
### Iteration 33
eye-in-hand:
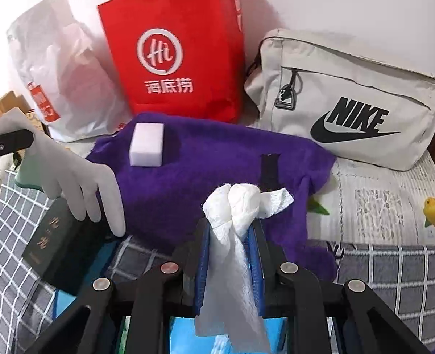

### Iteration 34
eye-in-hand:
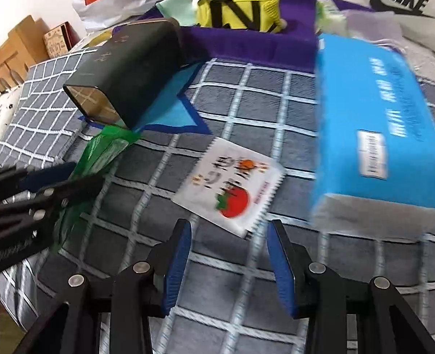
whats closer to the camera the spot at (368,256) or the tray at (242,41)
The spot at (368,256)
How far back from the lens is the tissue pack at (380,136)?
9.3 centimetres
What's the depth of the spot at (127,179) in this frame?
17.5 centimetres
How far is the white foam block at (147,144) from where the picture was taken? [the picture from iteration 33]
34.2 centimetres
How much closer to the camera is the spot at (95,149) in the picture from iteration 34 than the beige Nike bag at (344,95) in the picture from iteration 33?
9.3 centimetres
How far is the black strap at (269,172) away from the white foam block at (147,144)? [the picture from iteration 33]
19.3 centimetres
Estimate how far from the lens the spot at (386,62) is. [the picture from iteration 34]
11.8 centimetres
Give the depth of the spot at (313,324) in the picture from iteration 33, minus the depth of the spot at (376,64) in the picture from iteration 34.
-7.0 centimetres
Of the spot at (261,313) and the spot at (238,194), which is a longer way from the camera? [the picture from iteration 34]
The spot at (238,194)
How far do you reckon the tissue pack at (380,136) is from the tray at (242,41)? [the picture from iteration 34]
17.3 centimetres
